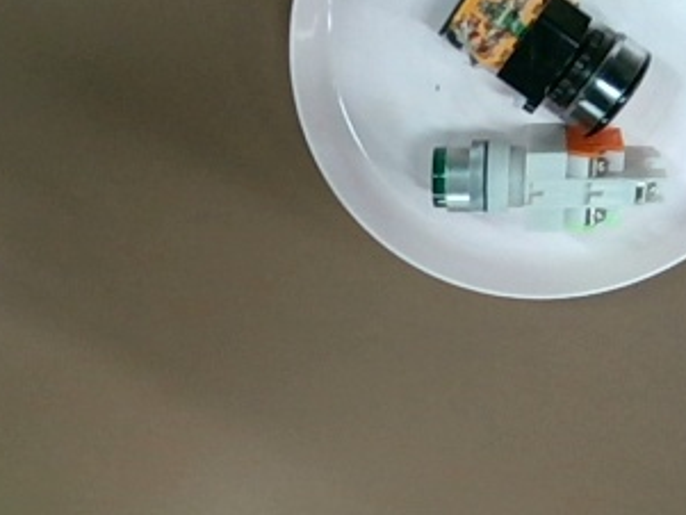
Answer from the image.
Query: What distance is the switch near (x=545, y=33) from the camera at in inches? Number only.
Result: 12
Query: Please report the distance between the lens and point (x=60, y=386). Measure in inches. Number only.
Result: 17
Query: Tell me the distance between the camera and point (x=194, y=7). Measure in inches. Number only.
Result: 14
Query: In the actual world, point (x=554, y=242) is how far from the switch near (x=545, y=33) in inches? Number only.
Result: 3
Query: From where this photo was taken, how far away is point (x=379, y=285) in inches? Number only.
Result: 15
Query: What's the camera depth reading for point (x=554, y=242) in inches? Number only.
Result: 14
Query: Point (x=23, y=1): more than 6 inches from the lens or not?
Result: yep
Query: Would you say point (x=418, y=324) is behind point (x=78, y=440), depth-wise, from the camera's view?
Result: nope
